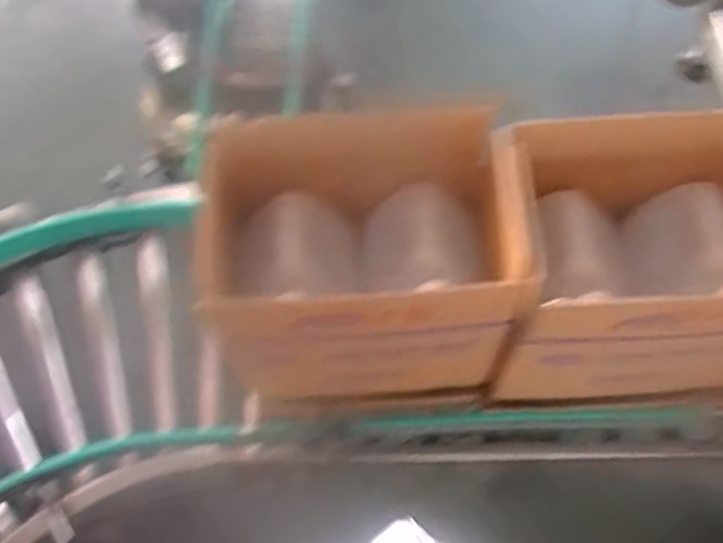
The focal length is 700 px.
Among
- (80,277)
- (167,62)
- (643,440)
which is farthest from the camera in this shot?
(167,62)

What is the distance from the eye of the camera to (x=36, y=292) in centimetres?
126.2

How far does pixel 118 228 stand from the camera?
47.54 inches

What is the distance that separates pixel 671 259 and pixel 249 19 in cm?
101.4

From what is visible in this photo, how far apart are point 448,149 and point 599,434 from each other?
1.740 ft

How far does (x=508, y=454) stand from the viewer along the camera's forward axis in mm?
1125

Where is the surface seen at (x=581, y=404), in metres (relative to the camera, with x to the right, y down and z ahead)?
(0.333, 0.201, 1.059)

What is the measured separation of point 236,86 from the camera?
1.484m

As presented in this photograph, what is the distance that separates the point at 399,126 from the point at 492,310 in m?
0.255

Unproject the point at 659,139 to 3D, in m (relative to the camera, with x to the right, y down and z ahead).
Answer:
(0.368, -0.164, 0.856)

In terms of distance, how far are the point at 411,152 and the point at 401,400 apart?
0.376m

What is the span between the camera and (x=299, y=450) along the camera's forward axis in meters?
1.080

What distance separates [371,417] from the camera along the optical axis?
1.056 metres

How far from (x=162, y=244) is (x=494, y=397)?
63.8 centimetres

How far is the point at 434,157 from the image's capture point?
2.923 ft

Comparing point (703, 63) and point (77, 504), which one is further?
point (703, 63)

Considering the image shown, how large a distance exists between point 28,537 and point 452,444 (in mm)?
637

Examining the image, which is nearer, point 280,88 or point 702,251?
point 702,251

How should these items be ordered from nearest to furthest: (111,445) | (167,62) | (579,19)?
(111,445), (167,62), (579,19)

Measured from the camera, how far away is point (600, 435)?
1.100 m

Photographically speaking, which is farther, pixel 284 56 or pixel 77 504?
pixel 284 56

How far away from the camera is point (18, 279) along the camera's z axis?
125.3 centimetres

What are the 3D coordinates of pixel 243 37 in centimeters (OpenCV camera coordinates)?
(-25.2, -50.3, 148.4)
